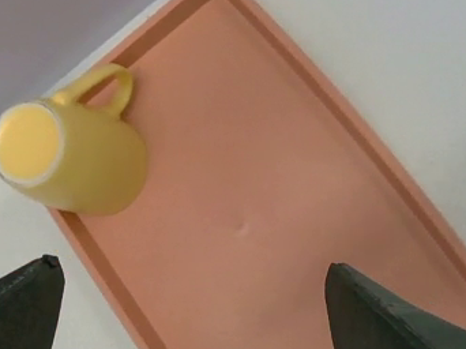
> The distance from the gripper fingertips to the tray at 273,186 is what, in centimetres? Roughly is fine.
26
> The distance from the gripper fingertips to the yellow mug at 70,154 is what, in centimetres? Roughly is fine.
21
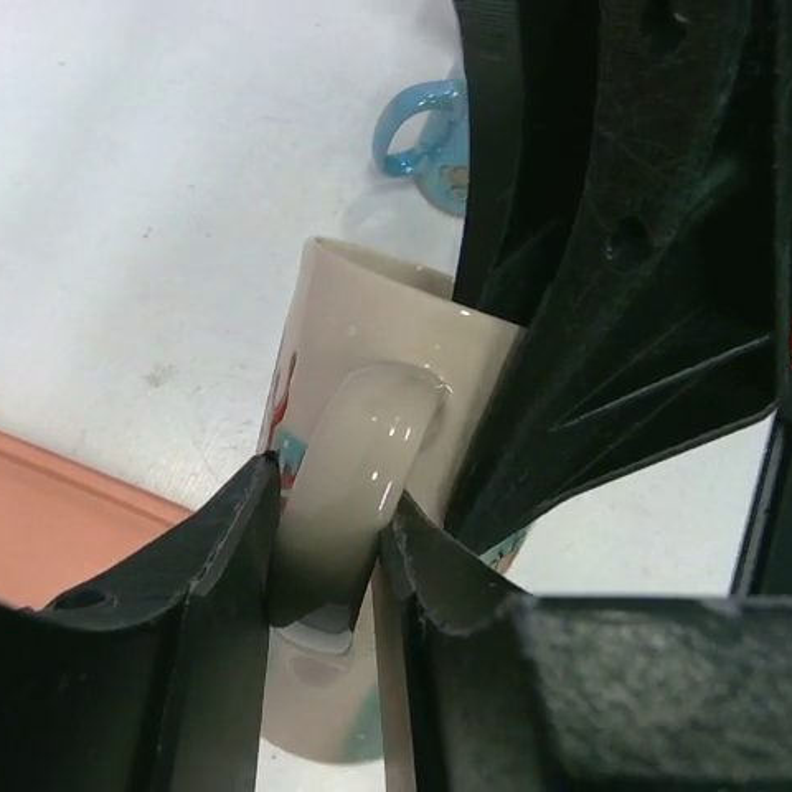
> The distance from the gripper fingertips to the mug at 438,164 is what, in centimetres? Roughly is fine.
36
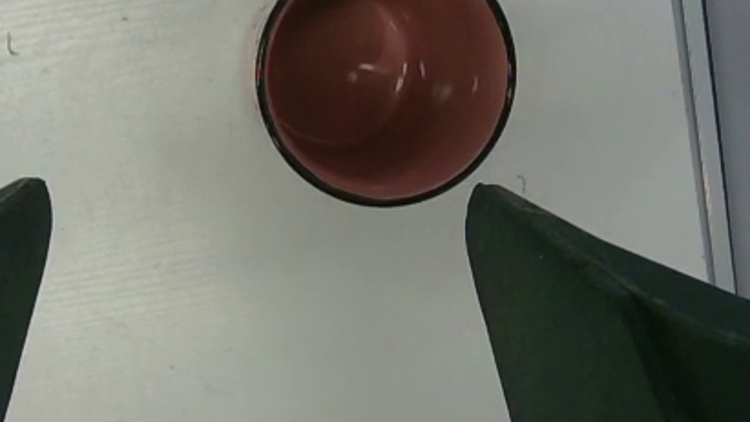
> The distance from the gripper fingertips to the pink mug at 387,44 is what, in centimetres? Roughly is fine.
21
